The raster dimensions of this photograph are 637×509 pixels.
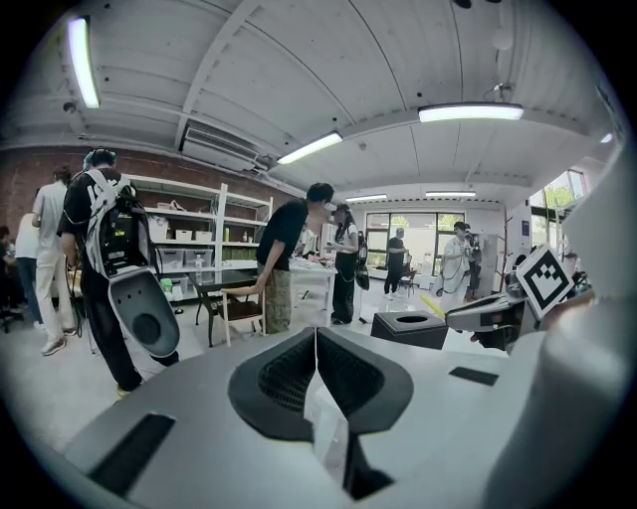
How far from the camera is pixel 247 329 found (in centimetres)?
157.9

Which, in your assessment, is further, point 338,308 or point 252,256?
point 252,256

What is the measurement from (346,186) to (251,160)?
97.12 inches

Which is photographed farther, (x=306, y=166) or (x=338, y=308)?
(x=306, y=166)

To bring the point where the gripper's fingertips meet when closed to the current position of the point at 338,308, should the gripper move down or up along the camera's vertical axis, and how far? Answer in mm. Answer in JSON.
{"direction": "down", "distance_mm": 637}

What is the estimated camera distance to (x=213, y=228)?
7.306ft

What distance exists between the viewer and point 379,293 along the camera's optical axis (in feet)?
11.458

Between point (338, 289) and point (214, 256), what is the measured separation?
1988mm

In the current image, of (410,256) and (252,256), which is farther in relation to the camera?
(410,256)

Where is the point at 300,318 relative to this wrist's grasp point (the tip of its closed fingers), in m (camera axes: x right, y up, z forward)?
(-0.238, -0.816, 1.918)

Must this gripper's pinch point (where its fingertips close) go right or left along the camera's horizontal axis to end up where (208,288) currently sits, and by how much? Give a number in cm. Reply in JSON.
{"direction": "left", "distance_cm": 95.0}

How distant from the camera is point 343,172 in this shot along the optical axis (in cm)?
316.8

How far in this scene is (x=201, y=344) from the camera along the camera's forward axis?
114.2cm

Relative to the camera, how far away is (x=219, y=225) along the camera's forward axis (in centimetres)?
208.7

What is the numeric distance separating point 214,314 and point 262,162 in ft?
9.685

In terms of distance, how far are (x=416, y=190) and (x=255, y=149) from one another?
13.560ft

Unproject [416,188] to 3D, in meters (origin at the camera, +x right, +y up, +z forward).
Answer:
(2.715, 1.878, 3.417)

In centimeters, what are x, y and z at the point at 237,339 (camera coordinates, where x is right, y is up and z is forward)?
(-83.1, -86.8, 136.0)

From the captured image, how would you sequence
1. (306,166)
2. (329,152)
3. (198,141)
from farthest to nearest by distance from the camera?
(306,166)
(329,152)
(198,141)

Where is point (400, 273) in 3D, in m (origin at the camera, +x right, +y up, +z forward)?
(1.872, -0.368, 3.068)

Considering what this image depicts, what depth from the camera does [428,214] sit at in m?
4.258

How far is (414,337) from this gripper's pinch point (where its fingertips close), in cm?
34.8

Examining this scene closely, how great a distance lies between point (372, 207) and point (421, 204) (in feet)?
5.462

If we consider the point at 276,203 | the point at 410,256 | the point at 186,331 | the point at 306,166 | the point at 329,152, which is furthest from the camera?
the point at 410,256

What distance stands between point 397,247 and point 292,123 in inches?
117.39

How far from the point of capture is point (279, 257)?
115.7 centimetres

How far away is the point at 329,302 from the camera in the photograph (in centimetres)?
173.6
